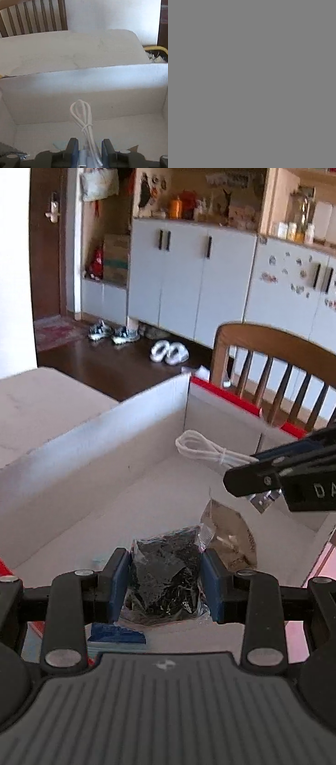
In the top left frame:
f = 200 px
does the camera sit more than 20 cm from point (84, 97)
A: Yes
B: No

A

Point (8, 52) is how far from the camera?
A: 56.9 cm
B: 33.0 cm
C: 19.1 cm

A

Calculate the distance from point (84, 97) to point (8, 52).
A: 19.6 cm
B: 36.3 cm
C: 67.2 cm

B

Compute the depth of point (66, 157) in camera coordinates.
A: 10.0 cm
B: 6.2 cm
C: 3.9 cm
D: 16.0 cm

A

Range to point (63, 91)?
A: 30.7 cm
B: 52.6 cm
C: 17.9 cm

A

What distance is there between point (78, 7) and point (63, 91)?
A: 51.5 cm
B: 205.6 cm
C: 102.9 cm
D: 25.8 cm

C

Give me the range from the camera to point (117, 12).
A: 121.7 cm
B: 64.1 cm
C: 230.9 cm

A

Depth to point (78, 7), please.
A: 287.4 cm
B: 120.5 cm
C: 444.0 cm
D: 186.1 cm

B

